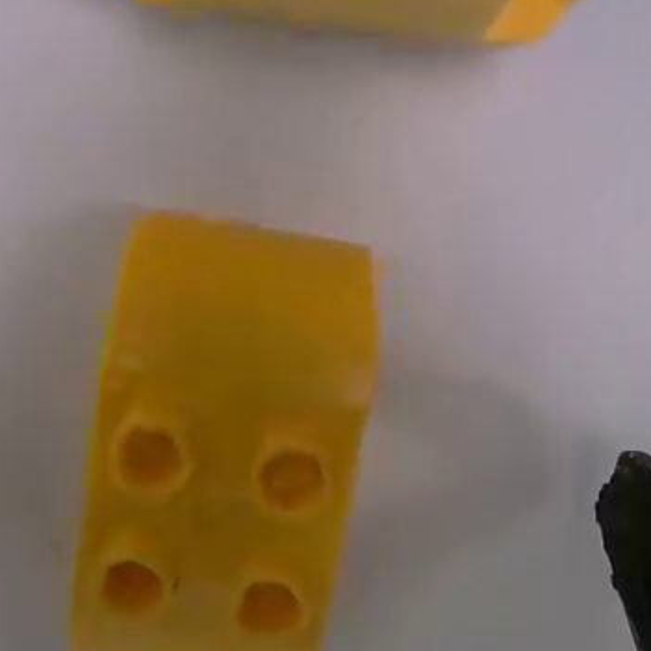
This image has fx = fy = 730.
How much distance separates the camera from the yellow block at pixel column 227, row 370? 0.082 m
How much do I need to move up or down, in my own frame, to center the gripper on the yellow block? 0.022 m up
